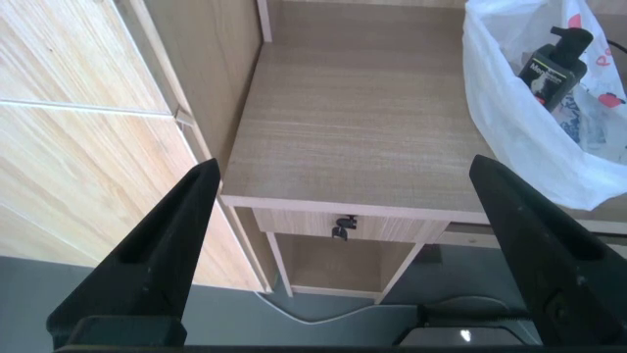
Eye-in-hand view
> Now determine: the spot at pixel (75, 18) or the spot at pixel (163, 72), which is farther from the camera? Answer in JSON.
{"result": "spot at pixel (163, 72)"}
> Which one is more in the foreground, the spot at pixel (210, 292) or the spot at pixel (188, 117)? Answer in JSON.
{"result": "spot at pixel (188, 117)"}
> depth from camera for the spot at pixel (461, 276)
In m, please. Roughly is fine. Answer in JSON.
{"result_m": 1.07}
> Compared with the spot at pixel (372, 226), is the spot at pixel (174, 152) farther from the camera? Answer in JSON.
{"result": false}
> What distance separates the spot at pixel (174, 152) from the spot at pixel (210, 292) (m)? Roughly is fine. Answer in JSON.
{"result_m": 0.77}
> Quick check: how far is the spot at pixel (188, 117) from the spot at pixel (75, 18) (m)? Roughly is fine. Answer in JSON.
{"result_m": 0.13}
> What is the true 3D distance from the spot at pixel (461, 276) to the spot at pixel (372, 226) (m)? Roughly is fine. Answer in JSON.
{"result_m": 0.75}
